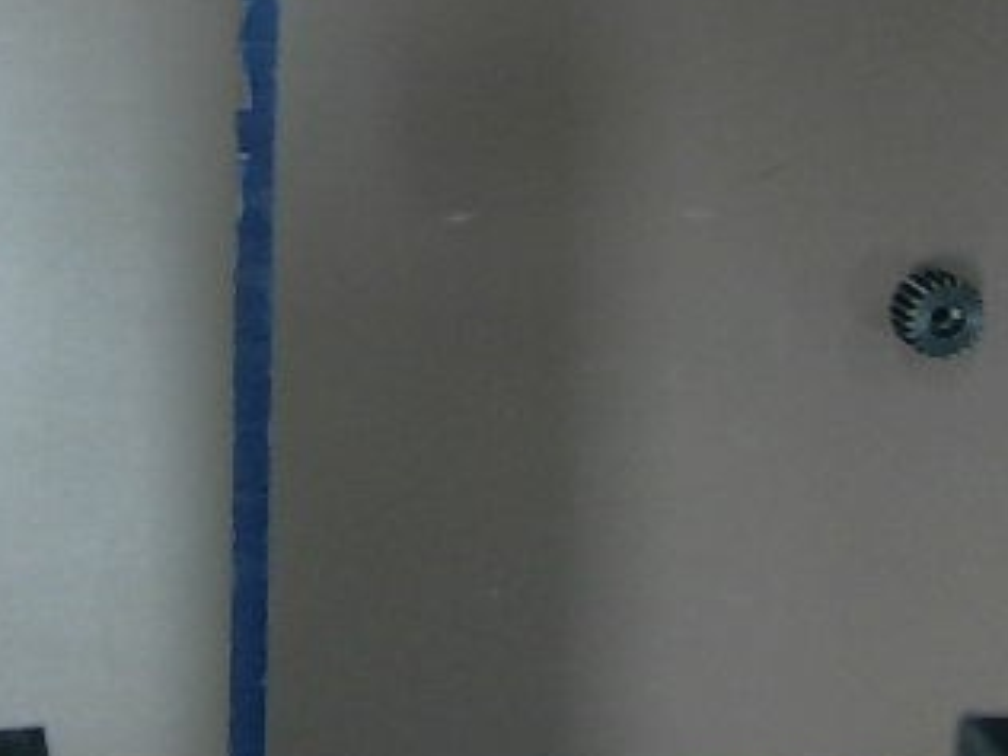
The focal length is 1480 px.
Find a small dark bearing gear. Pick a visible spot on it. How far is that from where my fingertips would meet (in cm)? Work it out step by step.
Where the fingertips would meet: at (493, 753), depth: about 16.0 cm
Small dark bearing gear: at (939, 314), depth: about 38.7 cm
Forward = object depth - fingertip depth = 38.7 - 16.0 = 22.7 cm
Right of the fingertips: about 13.4 cm
Down from the fingertips: about -3.4 cm
Total distance = sqrt(forward^2 + right^2 + down^2) = sqrt(22.7^2 + 13.4^2 + (-3.4)^2) = 26.6 cm
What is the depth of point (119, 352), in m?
0.379
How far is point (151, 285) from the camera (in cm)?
37.5
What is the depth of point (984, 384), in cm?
39.7
